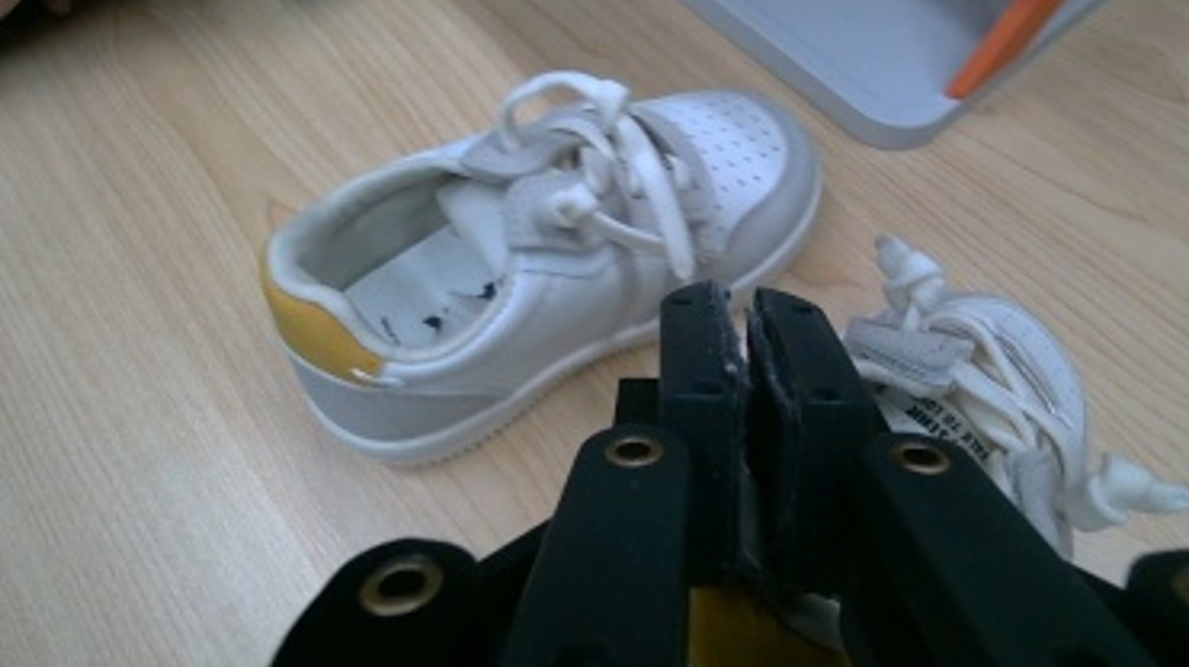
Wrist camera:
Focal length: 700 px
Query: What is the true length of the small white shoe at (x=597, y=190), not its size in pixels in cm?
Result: 14.9
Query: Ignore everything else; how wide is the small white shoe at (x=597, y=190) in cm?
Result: 6.3
